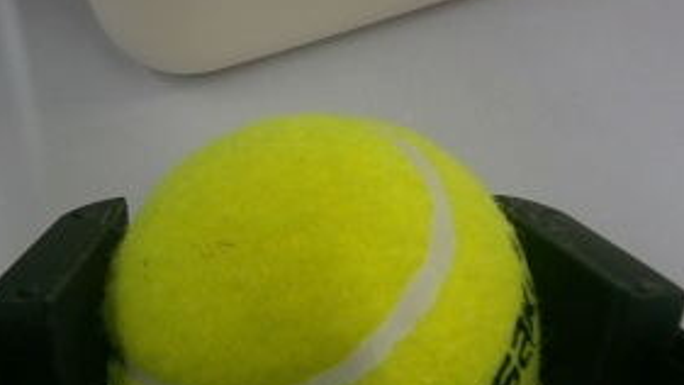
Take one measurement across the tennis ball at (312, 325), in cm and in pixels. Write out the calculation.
Physical size ~ 6.4 cm
Endpoints: (108, 325), (534, 325)
Apparent size = 534 - 108 = 426 px
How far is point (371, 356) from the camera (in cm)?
6.5
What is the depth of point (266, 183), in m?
0.08
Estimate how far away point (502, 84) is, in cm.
19.0
